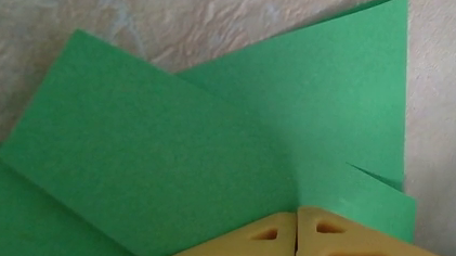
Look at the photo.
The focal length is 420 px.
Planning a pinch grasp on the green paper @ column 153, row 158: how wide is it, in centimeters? ~2.6 centimeters
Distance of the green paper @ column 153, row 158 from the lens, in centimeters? ~6.6 centimeters
